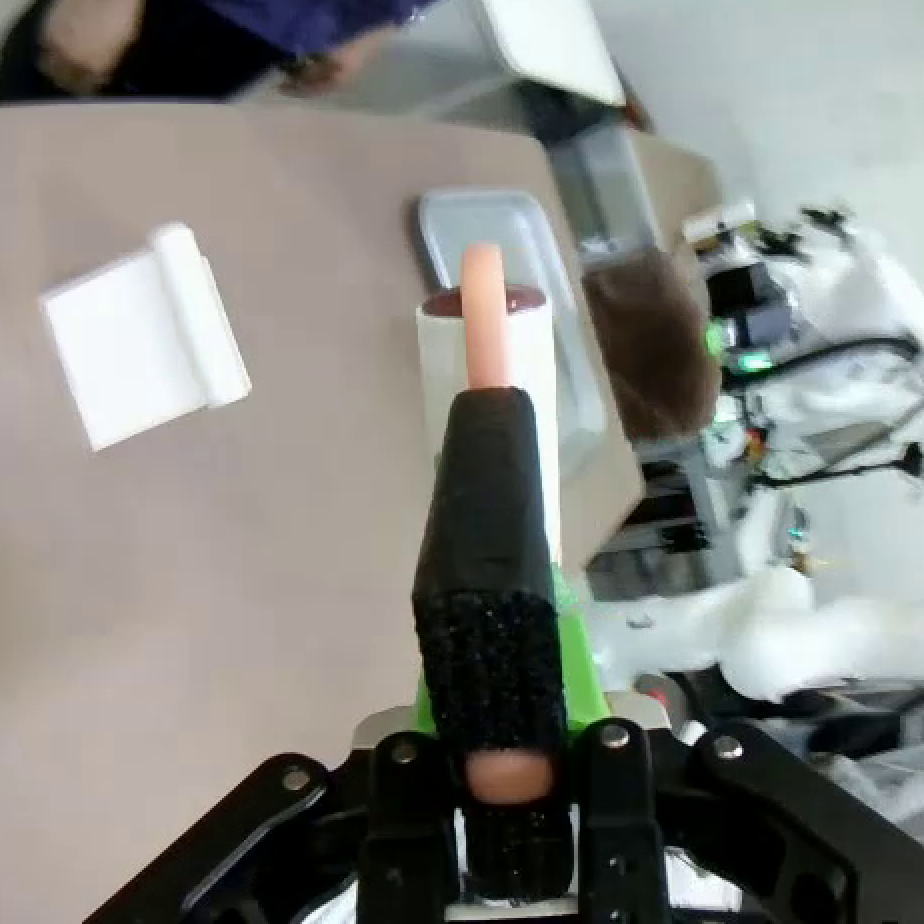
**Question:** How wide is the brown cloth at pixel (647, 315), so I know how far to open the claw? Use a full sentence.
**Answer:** The real-world width of the brown cloth at pixel (647, 315) is close to 9.1 cm.

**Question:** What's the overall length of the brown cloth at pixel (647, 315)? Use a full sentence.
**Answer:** Measured along its longest side, the brown cloth at pixel (647, 315) is about 15.9 cm.

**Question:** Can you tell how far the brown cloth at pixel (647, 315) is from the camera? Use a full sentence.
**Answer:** Seen from the camera, the brown cloth at pixel (647, 315) lies at a depth of 58.7 cm.

